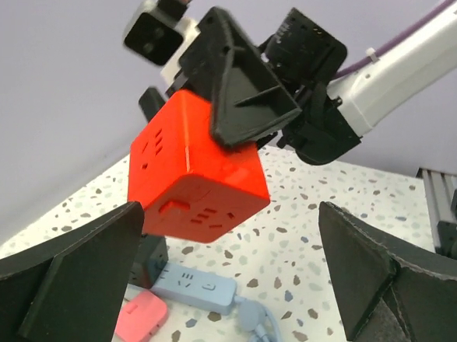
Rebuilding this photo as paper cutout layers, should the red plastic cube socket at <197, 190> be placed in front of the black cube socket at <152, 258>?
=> yes
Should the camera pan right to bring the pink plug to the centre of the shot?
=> no
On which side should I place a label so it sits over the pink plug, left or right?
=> left
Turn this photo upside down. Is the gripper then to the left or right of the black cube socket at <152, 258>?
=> left
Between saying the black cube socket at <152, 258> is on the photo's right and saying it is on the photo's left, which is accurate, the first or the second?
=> the second
